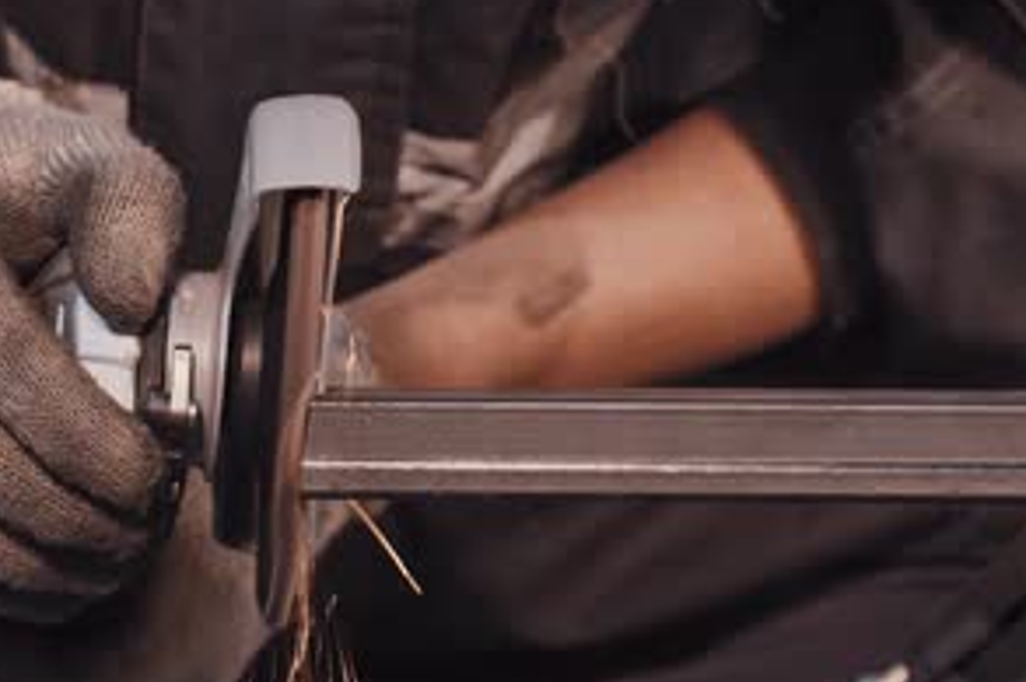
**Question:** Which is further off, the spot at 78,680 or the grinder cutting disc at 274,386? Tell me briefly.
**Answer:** Looks like the spot at 78,680.

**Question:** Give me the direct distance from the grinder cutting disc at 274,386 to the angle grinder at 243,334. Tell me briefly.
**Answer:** Around 2.8 cm.

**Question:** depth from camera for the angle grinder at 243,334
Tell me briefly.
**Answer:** Close to 93.6 cm.

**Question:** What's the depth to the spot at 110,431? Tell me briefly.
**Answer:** 98.5 cm, roughly.

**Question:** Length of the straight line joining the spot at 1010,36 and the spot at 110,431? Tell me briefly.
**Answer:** Just about 37.9 cm.

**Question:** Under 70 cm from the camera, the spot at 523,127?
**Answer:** no

